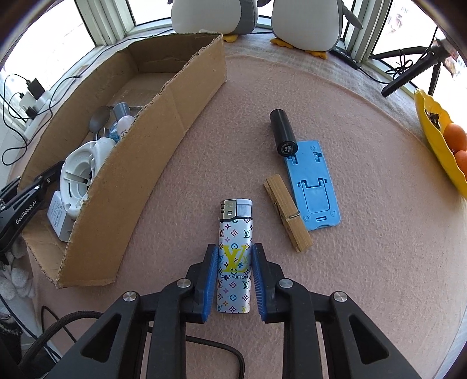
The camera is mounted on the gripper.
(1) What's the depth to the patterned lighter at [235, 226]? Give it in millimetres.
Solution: 119 millimetres
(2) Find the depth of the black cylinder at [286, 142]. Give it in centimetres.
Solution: 12 centimetres
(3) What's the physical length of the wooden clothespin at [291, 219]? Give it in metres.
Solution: 0.06 metres
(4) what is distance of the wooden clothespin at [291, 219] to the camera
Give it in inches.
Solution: 5 inches
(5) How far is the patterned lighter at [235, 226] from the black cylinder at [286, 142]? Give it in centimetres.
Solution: 7 centimetres
